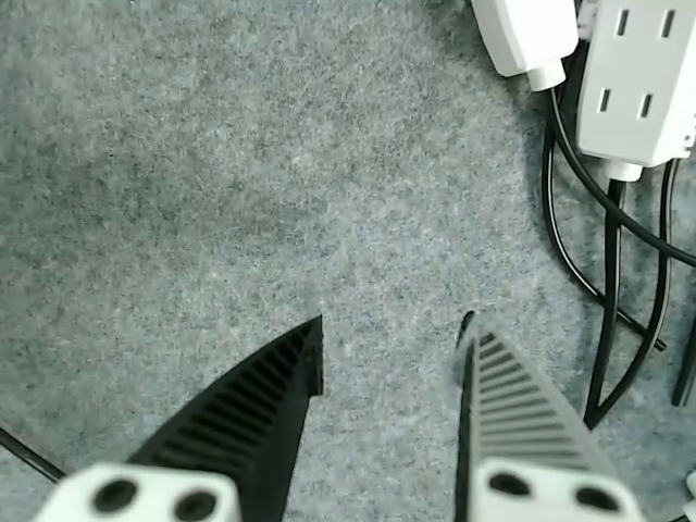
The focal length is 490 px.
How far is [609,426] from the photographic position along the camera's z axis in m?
0.198

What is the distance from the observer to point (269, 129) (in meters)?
0.176

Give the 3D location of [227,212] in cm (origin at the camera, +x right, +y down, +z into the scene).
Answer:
(-4.5, -1.9, 18.5)

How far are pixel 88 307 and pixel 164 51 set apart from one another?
4.13 inches

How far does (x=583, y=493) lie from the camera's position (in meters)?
0.072

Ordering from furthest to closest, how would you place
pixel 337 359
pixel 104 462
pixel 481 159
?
1. pixel 104 462
2. pixel 337 359
3. pixel 481 159

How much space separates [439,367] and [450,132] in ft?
0.297

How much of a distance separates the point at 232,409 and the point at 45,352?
0.155 metres

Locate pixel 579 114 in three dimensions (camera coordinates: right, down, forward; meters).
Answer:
(0.073, -0.046, 0.155)

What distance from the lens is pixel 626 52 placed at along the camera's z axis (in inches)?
5.41

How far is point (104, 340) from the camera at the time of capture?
0.671 ft

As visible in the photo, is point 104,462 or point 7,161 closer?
point 7,161

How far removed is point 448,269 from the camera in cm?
18.5

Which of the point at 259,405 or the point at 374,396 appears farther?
the point at 374,396

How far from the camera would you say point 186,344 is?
0.662 ft

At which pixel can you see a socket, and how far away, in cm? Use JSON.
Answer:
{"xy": [639, 83], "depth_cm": 13.8}

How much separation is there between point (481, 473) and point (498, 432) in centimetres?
1.2

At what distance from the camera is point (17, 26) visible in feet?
0.569
